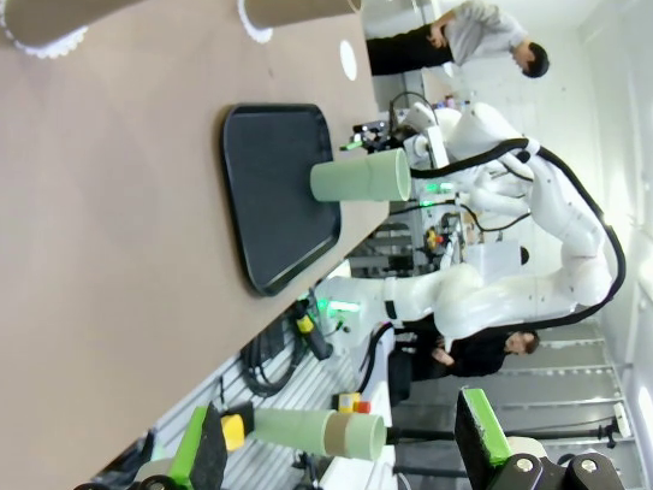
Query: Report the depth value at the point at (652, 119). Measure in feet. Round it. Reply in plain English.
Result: Close to 10 ft.
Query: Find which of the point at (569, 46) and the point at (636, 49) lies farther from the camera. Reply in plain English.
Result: The point at (569, 46) is further.
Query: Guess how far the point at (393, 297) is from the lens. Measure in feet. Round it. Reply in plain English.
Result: It's 4 ft away.
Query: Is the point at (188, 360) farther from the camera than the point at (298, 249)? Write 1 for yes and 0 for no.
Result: 0
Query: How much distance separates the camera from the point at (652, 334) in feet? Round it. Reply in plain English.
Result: About 10 ft.
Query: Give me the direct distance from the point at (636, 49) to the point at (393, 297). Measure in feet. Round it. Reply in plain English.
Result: Looks like 12 ft.
